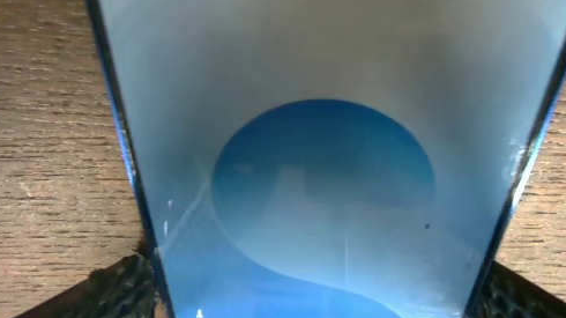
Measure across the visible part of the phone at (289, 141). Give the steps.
Physical span: about 8.7 cm
Edges: (120, 141), (541, 141)
Span in pixels = 541 - 120 = 421 px
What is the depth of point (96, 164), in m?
0.08
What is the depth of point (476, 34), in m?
0.07
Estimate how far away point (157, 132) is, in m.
0.07
